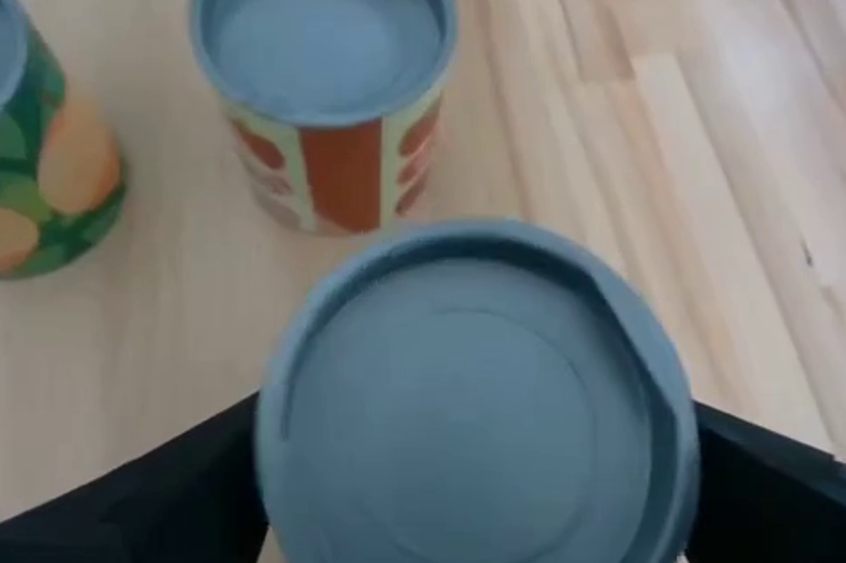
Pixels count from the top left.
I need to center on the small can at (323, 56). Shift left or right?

left

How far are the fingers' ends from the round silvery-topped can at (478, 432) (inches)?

0.9

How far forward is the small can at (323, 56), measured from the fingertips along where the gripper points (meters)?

0.062

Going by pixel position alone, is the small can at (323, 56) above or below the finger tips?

above

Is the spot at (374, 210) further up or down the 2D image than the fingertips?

up

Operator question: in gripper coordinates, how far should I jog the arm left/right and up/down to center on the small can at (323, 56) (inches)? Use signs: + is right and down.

(-1.4, -2.6)

